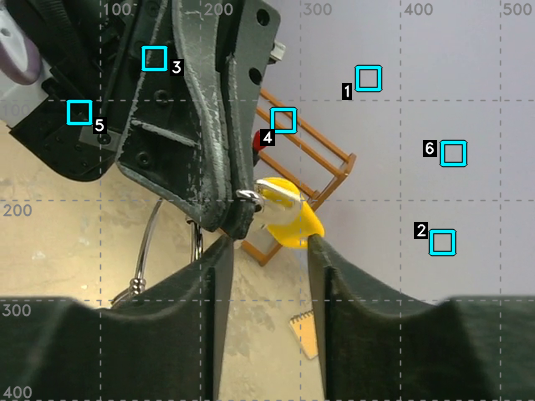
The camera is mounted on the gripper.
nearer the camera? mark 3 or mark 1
From the camera's viewpoint, the closer of mark 3 and mark 1 is mark 3.

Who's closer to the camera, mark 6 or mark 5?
Between mark 6 and mark 5, the one that comes first in depth is mark 5.

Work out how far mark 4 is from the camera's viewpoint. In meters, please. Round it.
In this image, the depth of mark 4 is roughly 0.68 metres.

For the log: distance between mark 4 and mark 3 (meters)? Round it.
Straight-line distance, mark 4 to mark 3: 0.55 metres.

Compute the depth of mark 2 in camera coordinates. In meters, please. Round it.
From where the picture was taken, mark 2 is about 0.64 metres away.

